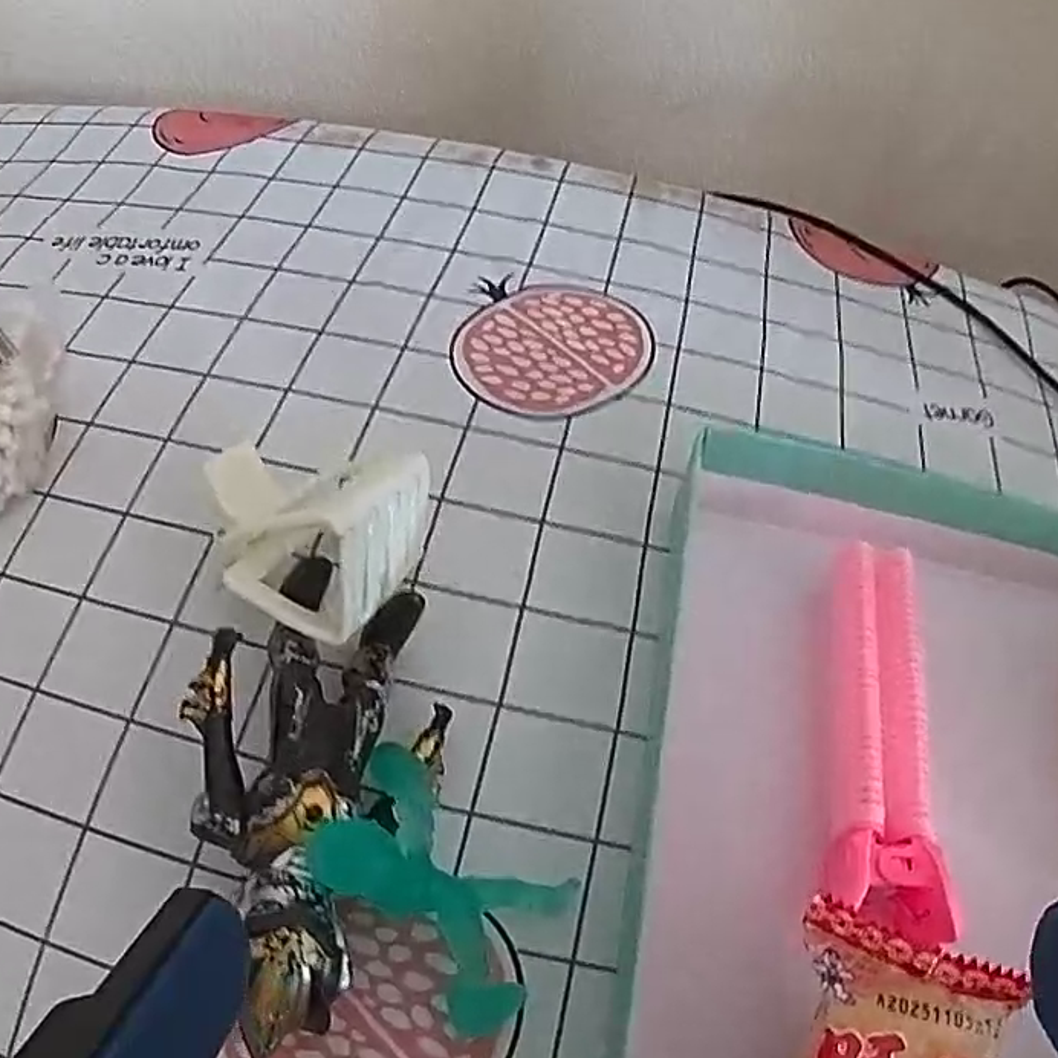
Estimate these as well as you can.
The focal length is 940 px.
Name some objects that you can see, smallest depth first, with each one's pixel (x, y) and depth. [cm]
1. teal plastic figurine: [379, 858], 17.2 cm
2. pink plastic hair clip: [884, 858], 19.4 cm
3. white plastic clip: [369, 517], 20.0 cm

